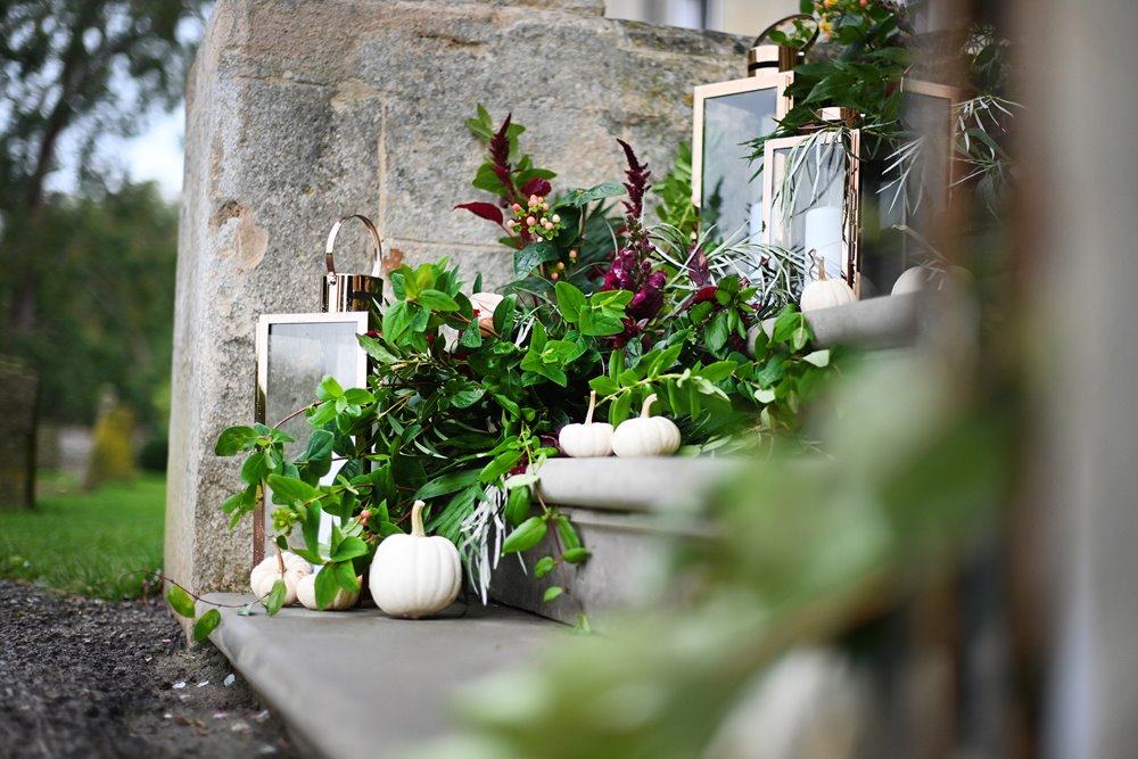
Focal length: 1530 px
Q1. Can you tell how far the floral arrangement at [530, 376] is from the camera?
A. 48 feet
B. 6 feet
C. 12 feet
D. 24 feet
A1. B

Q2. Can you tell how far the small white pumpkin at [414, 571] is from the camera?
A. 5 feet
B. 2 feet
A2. A

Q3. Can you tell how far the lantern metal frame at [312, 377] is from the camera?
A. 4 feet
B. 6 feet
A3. B

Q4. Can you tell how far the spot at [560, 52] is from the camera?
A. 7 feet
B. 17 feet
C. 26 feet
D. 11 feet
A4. A

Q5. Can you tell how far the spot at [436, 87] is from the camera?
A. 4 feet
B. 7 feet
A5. B

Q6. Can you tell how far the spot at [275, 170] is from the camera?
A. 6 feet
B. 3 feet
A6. A

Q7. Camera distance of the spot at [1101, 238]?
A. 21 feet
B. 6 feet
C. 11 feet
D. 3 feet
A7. D

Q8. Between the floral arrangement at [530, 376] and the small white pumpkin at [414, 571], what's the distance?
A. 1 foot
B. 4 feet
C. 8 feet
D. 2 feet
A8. A

